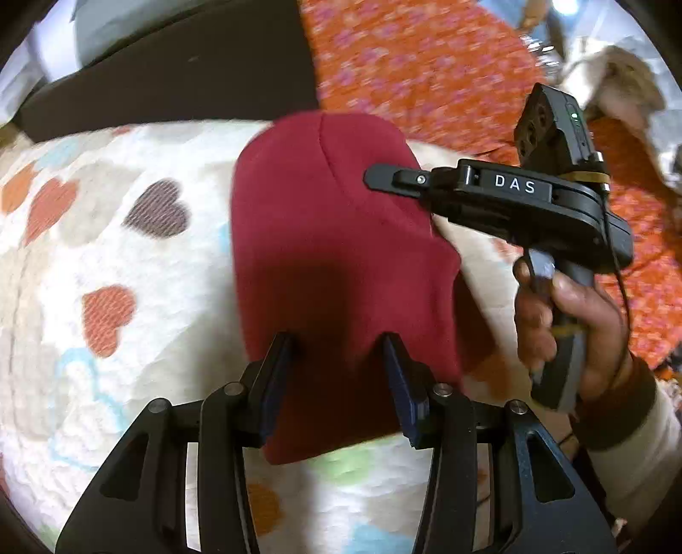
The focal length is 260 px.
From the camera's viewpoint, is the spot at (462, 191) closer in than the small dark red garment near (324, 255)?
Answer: yes
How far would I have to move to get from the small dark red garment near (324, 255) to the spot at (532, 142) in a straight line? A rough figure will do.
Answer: 17 centimetres
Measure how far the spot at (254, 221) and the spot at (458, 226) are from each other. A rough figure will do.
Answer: 33 centimetres
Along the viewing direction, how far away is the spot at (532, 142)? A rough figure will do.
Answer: 13 centimetres
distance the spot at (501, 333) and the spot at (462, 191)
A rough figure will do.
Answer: 27 centimetres
